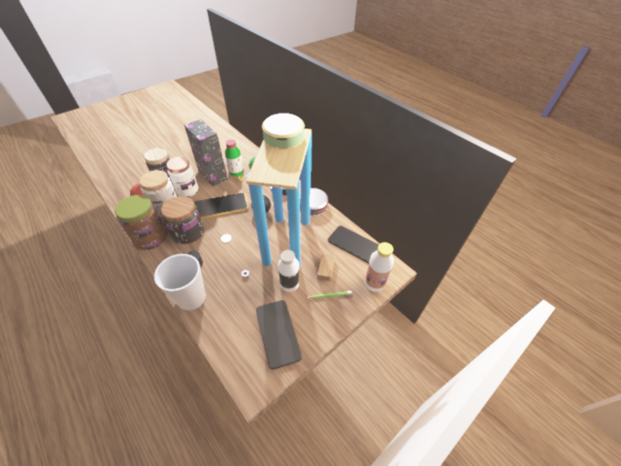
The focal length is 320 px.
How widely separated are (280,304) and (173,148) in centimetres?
73.3

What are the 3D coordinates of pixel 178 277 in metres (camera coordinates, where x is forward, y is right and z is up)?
(0.731, -0.300, -0.100)

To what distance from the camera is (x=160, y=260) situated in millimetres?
820

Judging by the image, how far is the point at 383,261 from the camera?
690 millimetres

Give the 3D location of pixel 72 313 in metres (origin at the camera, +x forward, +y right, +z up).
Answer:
(1.385, -1.023, -0.344)

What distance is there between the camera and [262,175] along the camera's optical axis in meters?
0.606

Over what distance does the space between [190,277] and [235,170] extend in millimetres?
407

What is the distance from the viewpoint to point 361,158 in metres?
1.109

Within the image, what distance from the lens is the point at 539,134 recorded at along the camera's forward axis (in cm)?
233.3

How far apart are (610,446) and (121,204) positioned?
171.2 centimetres

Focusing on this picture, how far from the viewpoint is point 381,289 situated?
0.771 meters

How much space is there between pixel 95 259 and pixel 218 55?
1142 millimetres

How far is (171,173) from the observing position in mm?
903

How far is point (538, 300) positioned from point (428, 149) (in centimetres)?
105.9

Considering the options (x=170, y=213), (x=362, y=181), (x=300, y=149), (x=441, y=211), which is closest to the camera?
(x=300, y=149)

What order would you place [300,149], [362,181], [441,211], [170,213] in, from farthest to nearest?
[362,181] → [441,211] → [170,213] → [300,149]

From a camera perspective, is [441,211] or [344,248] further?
[441,211]

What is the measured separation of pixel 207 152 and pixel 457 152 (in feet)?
2.211

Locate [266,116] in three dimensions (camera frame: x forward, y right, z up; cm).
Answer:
(145.6, -19.9, 52.8)

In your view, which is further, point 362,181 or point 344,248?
point 362,181

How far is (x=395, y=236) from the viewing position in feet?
3.863

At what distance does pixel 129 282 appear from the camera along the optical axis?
148.5cm

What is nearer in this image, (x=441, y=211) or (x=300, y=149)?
(x=300, y=149)
